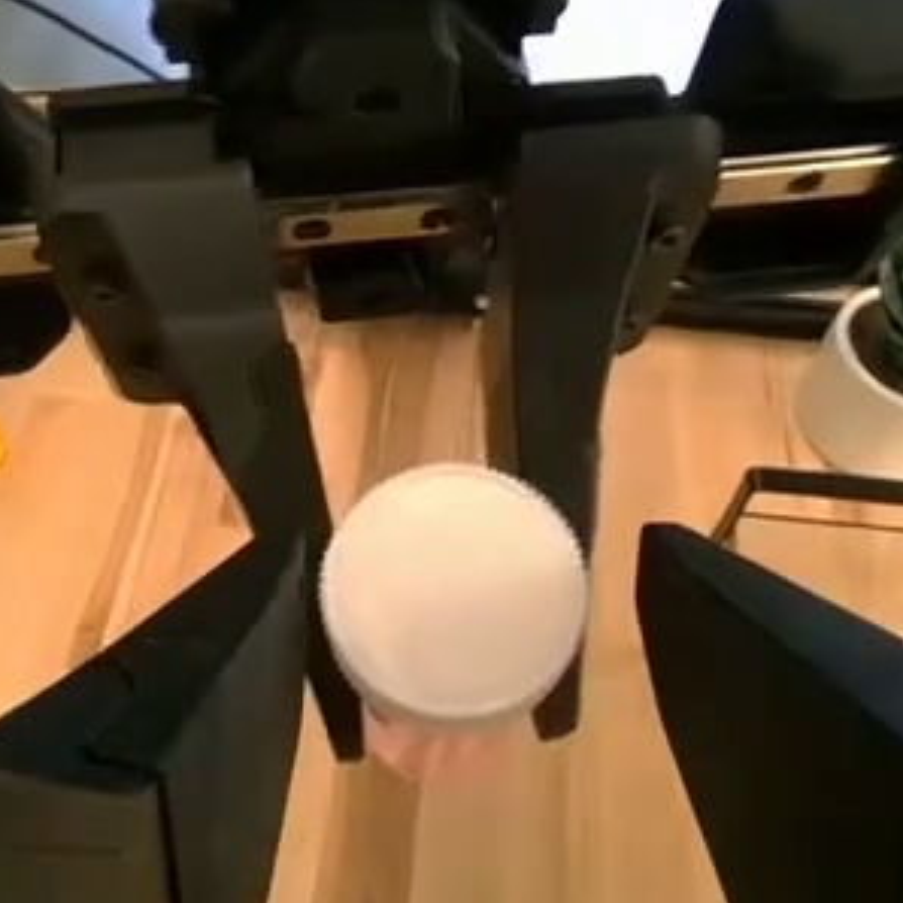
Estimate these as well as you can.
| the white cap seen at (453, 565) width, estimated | 0.029 m |
